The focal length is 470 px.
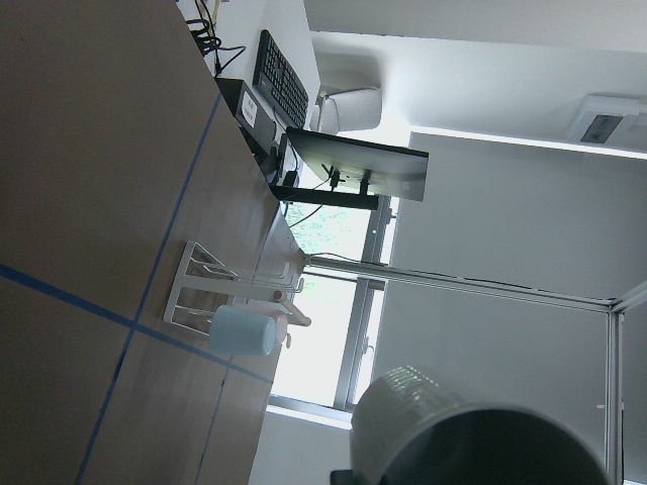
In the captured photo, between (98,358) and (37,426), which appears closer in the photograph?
(37,426)

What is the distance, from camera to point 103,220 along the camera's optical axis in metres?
0.548

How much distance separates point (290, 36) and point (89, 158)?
100.7cm

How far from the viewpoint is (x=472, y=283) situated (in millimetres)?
1379

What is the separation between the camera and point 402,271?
4.670 feet

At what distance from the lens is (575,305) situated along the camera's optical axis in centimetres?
133.4

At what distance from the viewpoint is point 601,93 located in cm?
229.0

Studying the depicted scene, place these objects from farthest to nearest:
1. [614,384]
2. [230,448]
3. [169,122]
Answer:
1. [614,384]
2. [230,448]
3. [169,122]

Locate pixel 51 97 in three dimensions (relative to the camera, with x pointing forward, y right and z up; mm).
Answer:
(447, -260, 141)

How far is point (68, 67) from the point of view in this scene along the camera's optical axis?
0.461m

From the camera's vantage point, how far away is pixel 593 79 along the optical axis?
2214 mm

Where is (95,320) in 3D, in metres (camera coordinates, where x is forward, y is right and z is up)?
(0.559, -0.272, -0.090)

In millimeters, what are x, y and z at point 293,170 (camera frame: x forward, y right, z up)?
(1584, -102, 253)

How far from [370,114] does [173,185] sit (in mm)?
2071

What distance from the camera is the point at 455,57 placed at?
7.385 feet

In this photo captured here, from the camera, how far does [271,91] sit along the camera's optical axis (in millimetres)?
1230

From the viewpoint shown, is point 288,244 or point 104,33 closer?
point 104,33

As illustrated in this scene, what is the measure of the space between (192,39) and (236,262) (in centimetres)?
43.7

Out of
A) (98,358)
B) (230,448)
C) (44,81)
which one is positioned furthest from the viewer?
(230,448)

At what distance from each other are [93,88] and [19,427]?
0.357 m

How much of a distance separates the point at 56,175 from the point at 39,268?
3.69 inches

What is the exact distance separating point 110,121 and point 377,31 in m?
1.944
